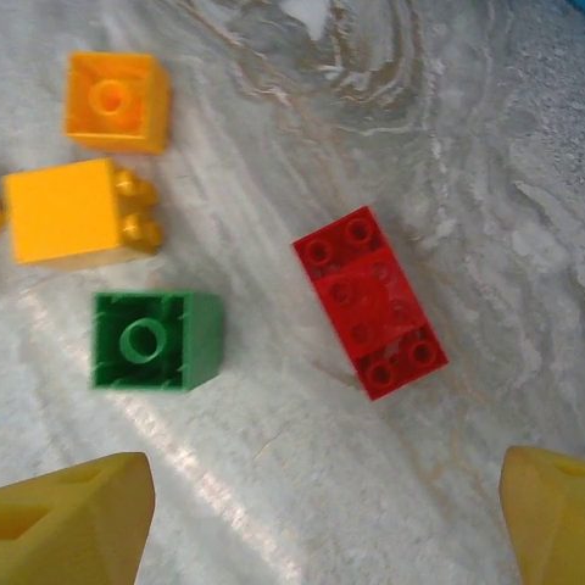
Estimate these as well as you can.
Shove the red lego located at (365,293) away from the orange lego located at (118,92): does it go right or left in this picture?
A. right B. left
A.
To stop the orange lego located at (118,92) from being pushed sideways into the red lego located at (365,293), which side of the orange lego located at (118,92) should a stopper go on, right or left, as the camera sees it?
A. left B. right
B.
